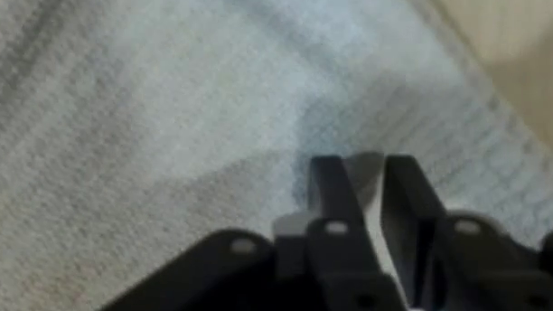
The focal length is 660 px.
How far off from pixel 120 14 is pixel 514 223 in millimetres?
127

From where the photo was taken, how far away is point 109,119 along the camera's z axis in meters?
0.175

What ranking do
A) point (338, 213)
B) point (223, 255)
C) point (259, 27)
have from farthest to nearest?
point (259, 27) > point (338, 213) > point (223, 255)

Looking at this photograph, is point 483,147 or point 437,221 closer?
point 437,221

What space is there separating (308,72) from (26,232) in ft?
0.293

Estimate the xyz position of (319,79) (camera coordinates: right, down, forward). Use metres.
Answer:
(0.011, -0.021, 0.178)

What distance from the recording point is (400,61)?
180 millimetres

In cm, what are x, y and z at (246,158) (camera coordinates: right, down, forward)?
(-0.9, 0.1, 18.4)

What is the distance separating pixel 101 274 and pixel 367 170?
0.081 m

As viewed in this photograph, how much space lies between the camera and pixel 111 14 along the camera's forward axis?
166 millimetres

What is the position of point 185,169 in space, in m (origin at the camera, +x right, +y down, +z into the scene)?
(-0.025, 0.004, 0.183)

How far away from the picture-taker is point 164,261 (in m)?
0.191

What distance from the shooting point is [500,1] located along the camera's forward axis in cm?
18.6

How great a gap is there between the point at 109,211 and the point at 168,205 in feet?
0.053

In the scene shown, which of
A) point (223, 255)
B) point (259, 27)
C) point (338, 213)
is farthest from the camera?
point (259, 27)

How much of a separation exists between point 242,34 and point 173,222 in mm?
56

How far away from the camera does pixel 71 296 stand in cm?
19.0

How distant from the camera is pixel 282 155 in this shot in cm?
18.4

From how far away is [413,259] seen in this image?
0.151 meters

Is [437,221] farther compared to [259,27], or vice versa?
[259,27]

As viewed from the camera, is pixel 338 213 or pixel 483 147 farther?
pixel 483 147

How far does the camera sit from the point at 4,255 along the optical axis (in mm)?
183

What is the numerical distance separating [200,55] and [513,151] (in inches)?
3.67
